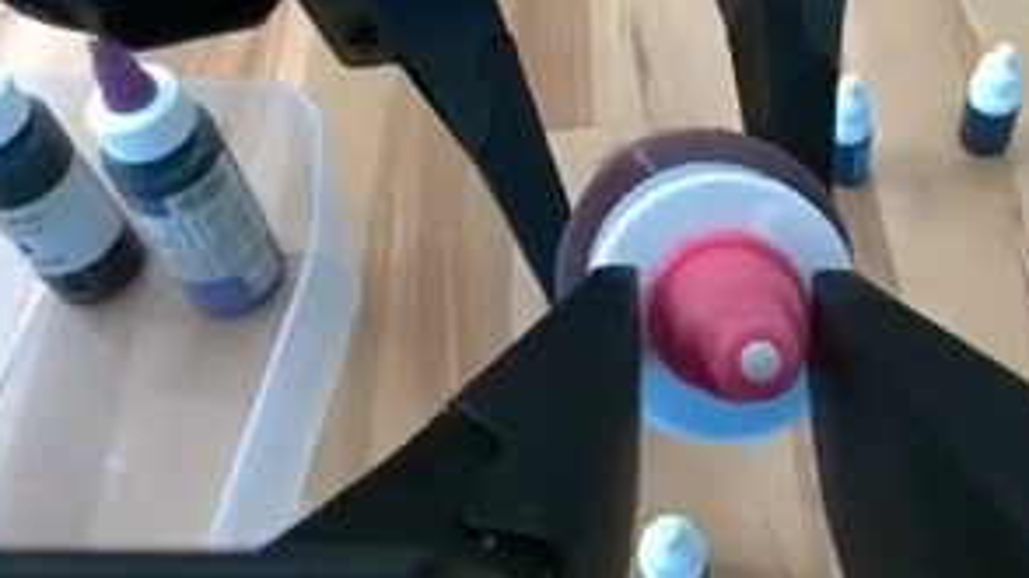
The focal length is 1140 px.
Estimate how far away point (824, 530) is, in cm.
34.3
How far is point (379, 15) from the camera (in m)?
0.174
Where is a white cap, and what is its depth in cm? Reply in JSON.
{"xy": [673, 548], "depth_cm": 30.2}
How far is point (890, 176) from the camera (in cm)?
42.5
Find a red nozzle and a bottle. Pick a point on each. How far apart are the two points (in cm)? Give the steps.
Red nozzle: at (726, 310), depth ≈ 10.3 cm
Bottle: at (19, 173), depth ≈ 34.8 cm
Gap in the image plane ≈ 19.9 cm
Depth gap = 34.8 − 10.3 = 24.5 cm
Straight-line distance = √(gap in the image plane² + depth gap²) = √(19.9² + 24.5²) = 31.6 cm
